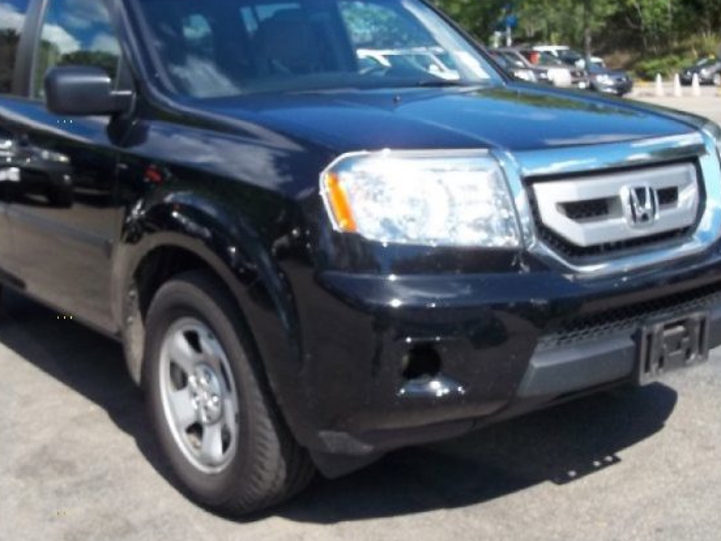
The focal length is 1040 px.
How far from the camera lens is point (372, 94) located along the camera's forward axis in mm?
3841

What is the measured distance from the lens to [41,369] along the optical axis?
5.26 meters

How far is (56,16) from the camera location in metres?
4.52

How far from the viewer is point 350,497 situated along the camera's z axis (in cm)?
369

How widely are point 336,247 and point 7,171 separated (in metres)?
2.40

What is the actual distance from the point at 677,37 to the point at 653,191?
5896cm

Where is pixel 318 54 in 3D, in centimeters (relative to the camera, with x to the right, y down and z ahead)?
(-18, -90, 428)

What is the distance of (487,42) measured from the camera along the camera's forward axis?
43140mm

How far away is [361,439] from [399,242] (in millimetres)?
589

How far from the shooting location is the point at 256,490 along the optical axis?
336 centimetres

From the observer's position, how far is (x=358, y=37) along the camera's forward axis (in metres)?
4.52

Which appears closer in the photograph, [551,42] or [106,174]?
[106,174]

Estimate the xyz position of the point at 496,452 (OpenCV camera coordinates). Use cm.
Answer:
(52, 70, 402)

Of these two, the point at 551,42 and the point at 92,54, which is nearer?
the point at 92,54

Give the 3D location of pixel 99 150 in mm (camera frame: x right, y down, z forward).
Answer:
(-1008, -462, 3970)

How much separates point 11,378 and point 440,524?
2623mm

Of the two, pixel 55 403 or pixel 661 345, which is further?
pixel 55 403

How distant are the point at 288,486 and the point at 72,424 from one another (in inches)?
58.6

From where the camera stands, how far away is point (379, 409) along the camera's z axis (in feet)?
9.74

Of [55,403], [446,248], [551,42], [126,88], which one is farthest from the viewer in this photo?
[551,42]

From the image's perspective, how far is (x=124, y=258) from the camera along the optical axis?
381 centimetres

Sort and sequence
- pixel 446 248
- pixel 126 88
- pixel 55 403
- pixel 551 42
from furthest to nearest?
1. pixel 551 42
2. pixel 55 403
3. pixel 126 88
4. pixel 446 248

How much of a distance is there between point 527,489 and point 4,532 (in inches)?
71.1
